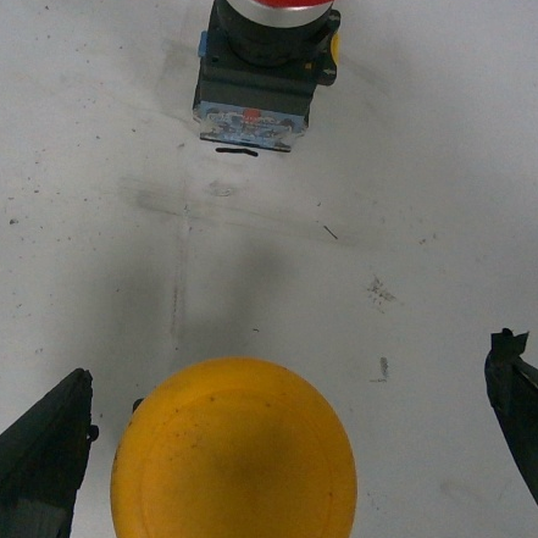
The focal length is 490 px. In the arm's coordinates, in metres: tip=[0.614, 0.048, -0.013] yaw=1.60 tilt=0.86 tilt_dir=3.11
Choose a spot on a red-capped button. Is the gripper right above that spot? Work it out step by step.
Red-capped button: at (267, 46)
Where the gripper would land: (270, 369)
Gap right in the picture: about 0.000 m
Gap up in the picture: about 0.081 m
Picture right, in the arm's axes = (cos(yaw), sin(yaw)) = (cos(1.60), sin(1.60)) = (-0.029, 1.000)
Picture up, in the arm's axes = (-sin(yaw), cos(yaw)) = (-1.000, -0.029)
Move = gap right * picture right + gap up * picture up = 0.000 * (-0.029, 1.000) + 0.081 * (-1.000, -0.029) = (-0.081, -0.002) m
Goal = tip + move = (0.614, 0.048) + (-0.081, -0.002) = (0.533, 0.046) m
Distance to move = sqrt((-0.081)^2 + (-0.002)^2) = 0.081 m
Lined up (within 0.02 m)? 0.081 >= 0.02, so no
